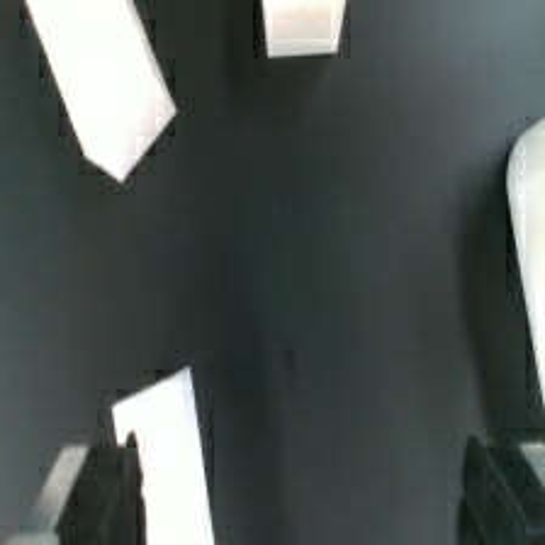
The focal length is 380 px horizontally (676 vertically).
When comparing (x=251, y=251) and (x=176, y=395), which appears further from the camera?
(x=251, y=251)

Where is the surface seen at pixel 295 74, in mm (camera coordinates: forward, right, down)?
(170, 8, -48)

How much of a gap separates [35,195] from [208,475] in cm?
10.5

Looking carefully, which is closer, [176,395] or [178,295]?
[176,395]

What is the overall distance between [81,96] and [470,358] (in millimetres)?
165

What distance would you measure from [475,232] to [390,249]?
3.6cm

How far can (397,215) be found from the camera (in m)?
0.17

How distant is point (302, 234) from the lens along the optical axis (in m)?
0.17

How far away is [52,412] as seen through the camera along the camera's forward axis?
17.0 centimetres

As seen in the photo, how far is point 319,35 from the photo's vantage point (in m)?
0.16

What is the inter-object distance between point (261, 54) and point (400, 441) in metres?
0.11

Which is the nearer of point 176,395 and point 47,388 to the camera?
point 176,395

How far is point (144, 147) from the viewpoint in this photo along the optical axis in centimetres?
16.9

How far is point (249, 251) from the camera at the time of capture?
0.552 ft

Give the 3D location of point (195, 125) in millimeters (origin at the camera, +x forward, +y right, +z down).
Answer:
(171, -36, -36)

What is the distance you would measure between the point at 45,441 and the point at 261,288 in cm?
10.2

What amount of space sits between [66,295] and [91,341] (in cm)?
1.6

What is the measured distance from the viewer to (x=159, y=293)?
169 millimetres

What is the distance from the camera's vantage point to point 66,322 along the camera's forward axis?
0.17 m

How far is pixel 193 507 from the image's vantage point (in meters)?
0.15

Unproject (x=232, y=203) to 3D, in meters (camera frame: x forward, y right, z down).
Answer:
(0.169, -0.019, -0.016)
